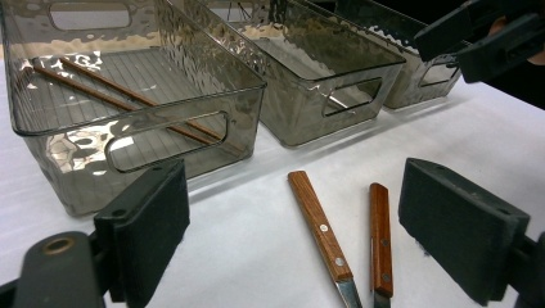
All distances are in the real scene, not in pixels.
Q1. how far apart the spot at pixel (162, 57) and the spot at pixel (328, 63)
No need to be exact.
A1. 23 cm

Q2. From the camera's point of view, is the spot at pixel (279, 23) or the wooden-handled knife seen at (318, 217) farther away?
A2. the spot at pixel (279, 23)

Q3. Would you say the spot at pixel (66, 175) lies more than 7 cm from where the camera is? Answer yes or no.
A3. yes

Q4. What is the distance between the camera and the spot at pixel (94, 90)? No need to be exact.
A4. 29 cm

